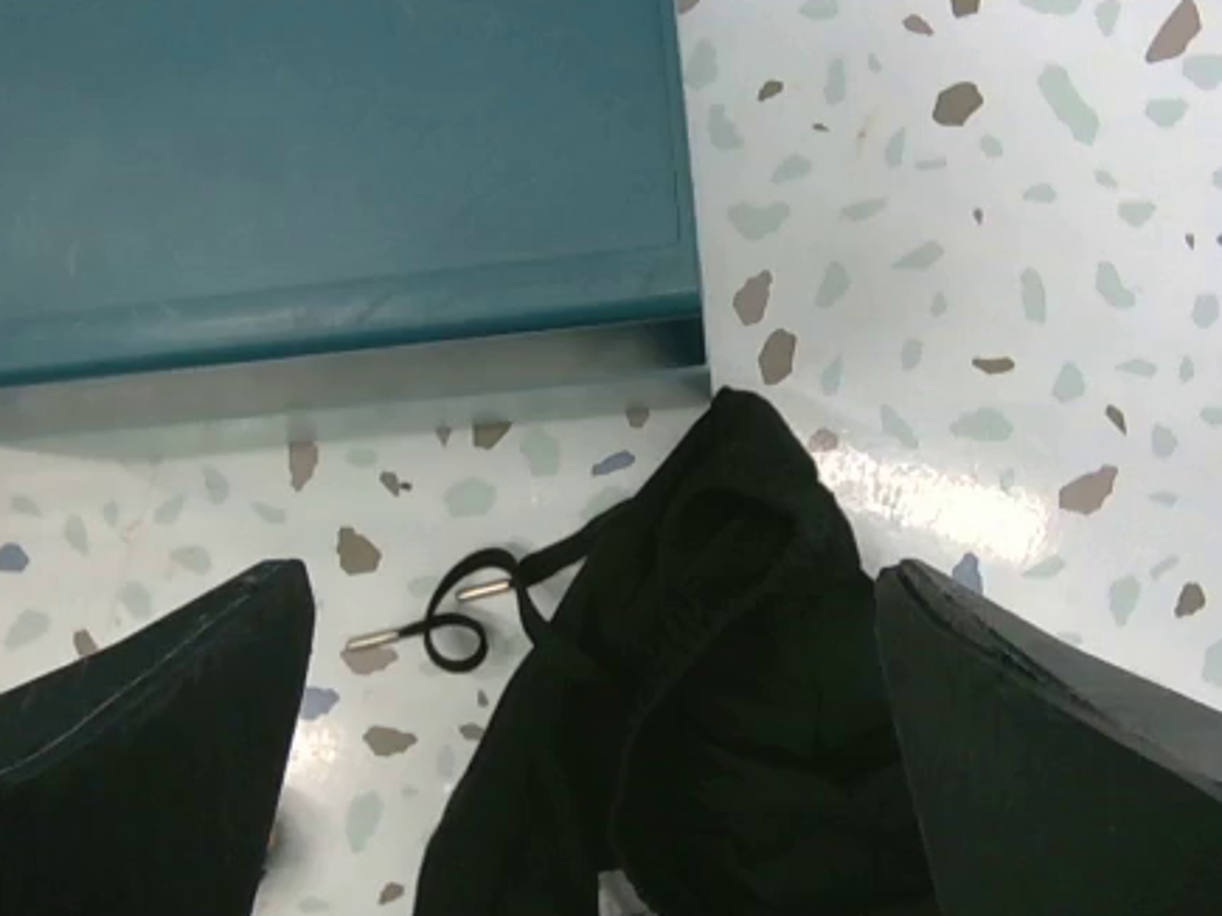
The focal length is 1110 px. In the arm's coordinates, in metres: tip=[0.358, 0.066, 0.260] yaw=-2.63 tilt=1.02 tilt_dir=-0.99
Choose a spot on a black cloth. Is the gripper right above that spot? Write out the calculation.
Black cloth: at (717, 740)
Going straight down, the gripper lands at: (672, 595)
Error right in the image: about 0.014 m
Error up in the image: about -0.046 m
Image right, in the arm's axes = (cos(yaw), sin(yaw)) = (cos(-2.63), sin(-2.63)) = (-0.872, -0.490)
Image up, in the arm's axes = (-sin(yaw), cos(yaw)) = (0.490, -0.872)
Move = error right * image right + error up * image up = 0.014 * (-0.872, -0.490) + (-0.046) * (0.490, -0.872) = (-0.035, 0.033) m
Goal = tip + move = (0.358, 0.066) + (-0.035, 0.033) = (0.323, 0.099) m
Distance to move = sqrt((-0.035)^2 + 0.033^2) = 0.048 m
Lined up (within 0.02 m)? 0.048 >= 0.02, so no
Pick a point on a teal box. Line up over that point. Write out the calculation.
Teal box: at (212, 9)
Going straight down, the gripper lands at: (672, 595)
Error right in the image: about -0.100 m
Error up in the image: about 0.136 m
Image right, in the arm's axes = (cos(yaw), sin(yaw)) = (cos(-2.63), sin(-2.63)) = (-0.872, -0.490)
Image up, in the arm's axes = (-sin(yaw), cos(yaw)) = (0.490, -0.872)
Move = error right * image right + error up * image up = -0.100 * (-0.872, -0.490) + 0.136 * (0.490, -0.872) = (0.154, -0.070) m
Goal = tip + move = (0.358, 0.066) + (0.154, -0.070) = (0.512, -0.004) m
Distance to move = sqrt(0.154^2 + (-0.070)^2) = 0.169 m
Lined up before the move (within 0.02 m)? 0.169 >= 0.02, so no
